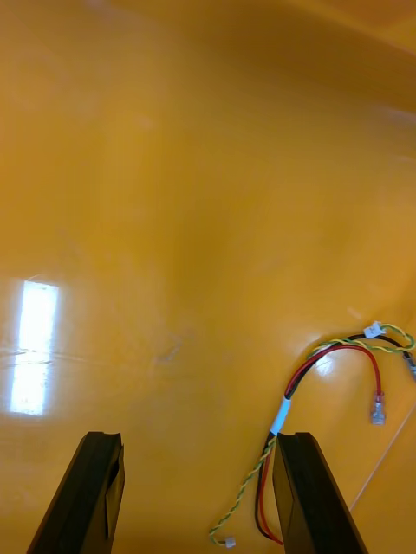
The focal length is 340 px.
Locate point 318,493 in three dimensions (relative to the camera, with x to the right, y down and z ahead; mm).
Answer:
(28, 51, 80)

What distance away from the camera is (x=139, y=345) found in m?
0.155

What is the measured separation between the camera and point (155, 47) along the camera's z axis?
0.113m

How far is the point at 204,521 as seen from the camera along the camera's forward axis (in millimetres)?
205

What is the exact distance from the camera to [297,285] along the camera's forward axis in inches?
5.99

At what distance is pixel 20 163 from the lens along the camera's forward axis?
12.2cm

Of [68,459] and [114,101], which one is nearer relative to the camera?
[114,101]

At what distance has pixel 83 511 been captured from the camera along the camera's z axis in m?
0.075

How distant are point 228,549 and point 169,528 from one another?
1.79 inches

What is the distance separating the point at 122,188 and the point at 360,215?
0.322 ft

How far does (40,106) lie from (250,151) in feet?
0.249

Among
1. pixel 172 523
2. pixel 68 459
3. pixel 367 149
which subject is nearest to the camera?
pixel 367 149

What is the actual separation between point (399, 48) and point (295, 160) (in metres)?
0.051

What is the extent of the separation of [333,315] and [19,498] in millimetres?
190

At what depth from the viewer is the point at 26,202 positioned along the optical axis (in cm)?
12.7

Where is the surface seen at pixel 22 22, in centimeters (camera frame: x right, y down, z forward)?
(-5.6, -8.1, 10.7)

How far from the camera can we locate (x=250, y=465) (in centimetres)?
19.1

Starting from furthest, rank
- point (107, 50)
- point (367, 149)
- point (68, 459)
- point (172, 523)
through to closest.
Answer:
point (172, 523)
point (68, 459)
point (367, 149)
point (107, 50)

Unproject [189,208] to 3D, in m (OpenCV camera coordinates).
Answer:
(-0.004, -0.027, 0.135)

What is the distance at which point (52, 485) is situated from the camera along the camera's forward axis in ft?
0.595

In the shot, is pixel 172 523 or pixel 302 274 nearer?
pixel 302 274

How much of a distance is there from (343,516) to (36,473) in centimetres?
16.4
